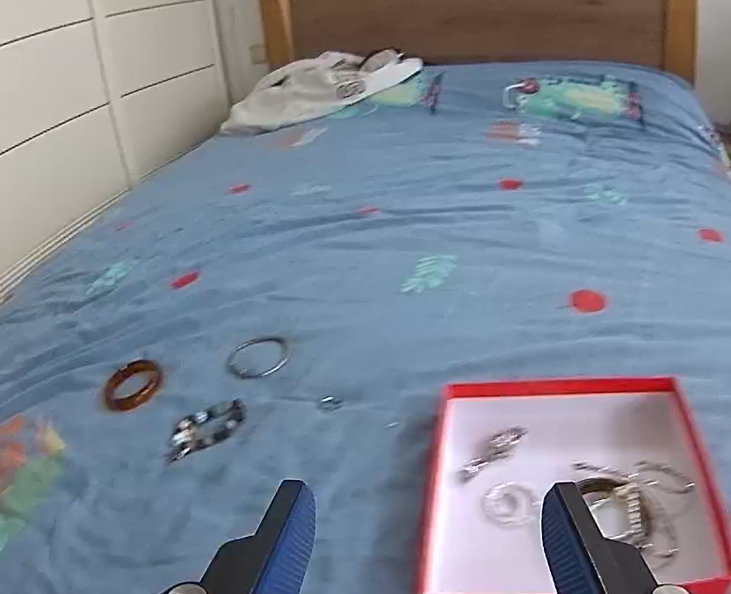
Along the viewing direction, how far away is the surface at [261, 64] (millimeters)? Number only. 2105
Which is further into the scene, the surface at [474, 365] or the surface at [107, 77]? surface at [107, 77]
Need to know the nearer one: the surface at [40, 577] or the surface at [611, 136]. surface at [40, 577]
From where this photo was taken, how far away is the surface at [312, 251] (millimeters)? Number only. 784
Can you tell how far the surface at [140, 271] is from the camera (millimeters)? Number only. 831
